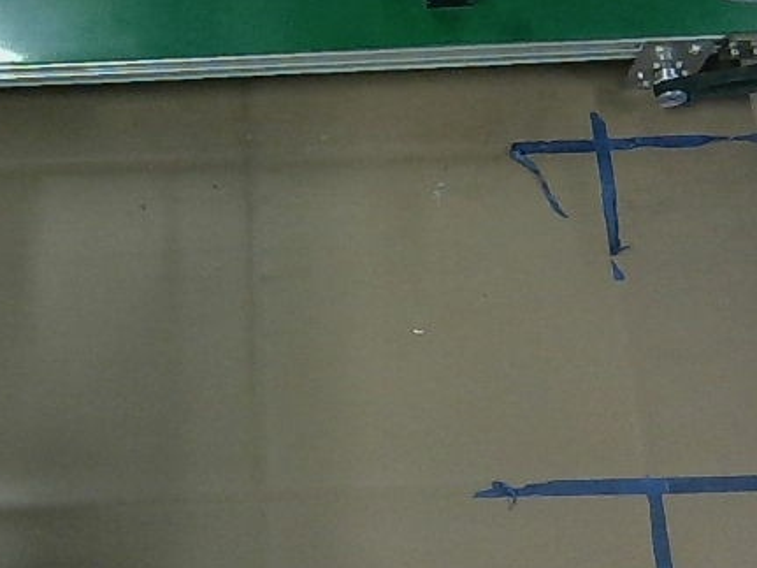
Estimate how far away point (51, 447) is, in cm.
80.4
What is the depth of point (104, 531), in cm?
78.0
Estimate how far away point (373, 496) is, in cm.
78.2
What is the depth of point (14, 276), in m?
0.861
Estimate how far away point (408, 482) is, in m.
0.786
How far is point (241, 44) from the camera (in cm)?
84.4
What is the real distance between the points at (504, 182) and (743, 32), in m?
0.187
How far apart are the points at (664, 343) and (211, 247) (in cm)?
31.1
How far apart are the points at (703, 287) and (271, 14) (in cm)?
34.8
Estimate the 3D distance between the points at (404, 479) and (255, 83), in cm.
30.3
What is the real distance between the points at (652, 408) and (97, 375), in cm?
36.6
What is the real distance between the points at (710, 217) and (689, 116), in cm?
7.5
